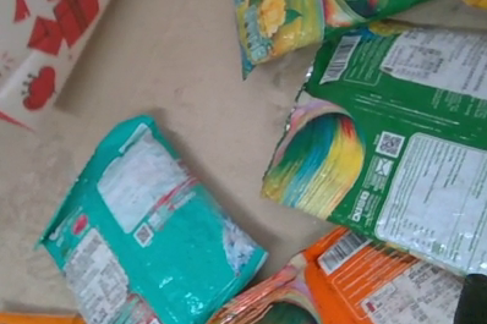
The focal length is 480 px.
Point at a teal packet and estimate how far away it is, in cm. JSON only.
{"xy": [151, 256], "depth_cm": 31.2}
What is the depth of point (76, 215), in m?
0.360
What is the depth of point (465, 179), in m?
0.228
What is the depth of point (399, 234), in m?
0.236
